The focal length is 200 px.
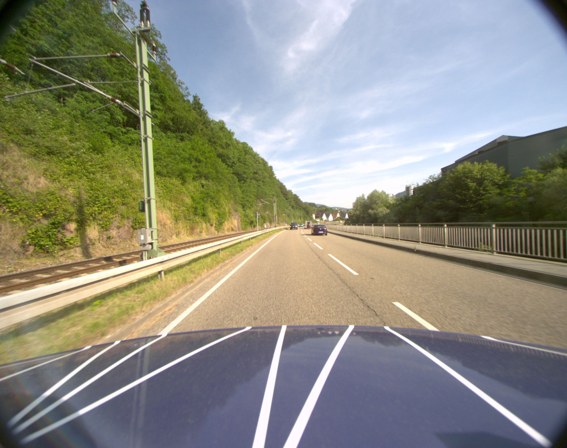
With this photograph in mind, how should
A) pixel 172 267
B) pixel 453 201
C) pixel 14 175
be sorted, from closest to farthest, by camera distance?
pixel 172 267, pixel 14 175, pixel 453 201

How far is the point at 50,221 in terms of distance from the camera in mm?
10277

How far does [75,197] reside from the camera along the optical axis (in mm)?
11762

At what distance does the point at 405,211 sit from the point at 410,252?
43.5 meters

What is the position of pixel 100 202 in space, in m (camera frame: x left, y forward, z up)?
(11.89, 12.87, 1.51)

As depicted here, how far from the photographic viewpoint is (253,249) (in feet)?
42.5

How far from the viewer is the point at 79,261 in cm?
1095

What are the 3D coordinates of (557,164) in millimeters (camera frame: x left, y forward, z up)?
(-36624, 26722, 8250)

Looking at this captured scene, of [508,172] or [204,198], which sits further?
[508,172]

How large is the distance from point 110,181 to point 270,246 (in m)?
13.2

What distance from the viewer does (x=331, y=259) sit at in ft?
29.9

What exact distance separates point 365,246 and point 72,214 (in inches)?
704

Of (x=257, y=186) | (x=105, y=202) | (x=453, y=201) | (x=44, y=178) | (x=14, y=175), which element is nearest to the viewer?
(x=14, y=175)

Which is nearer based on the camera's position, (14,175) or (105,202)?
(14,175)

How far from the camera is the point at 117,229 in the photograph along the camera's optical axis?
13933 millimetres

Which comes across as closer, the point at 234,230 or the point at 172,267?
the point at 172,267

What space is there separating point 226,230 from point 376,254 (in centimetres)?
2792

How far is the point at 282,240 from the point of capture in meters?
18.9

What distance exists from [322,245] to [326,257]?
4.79 meters

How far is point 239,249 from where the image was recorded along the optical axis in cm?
1123

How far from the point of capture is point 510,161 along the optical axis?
35.5m

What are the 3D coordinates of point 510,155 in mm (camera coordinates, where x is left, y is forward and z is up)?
(-40354, 35495, 12598)

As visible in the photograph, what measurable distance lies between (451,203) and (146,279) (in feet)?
150
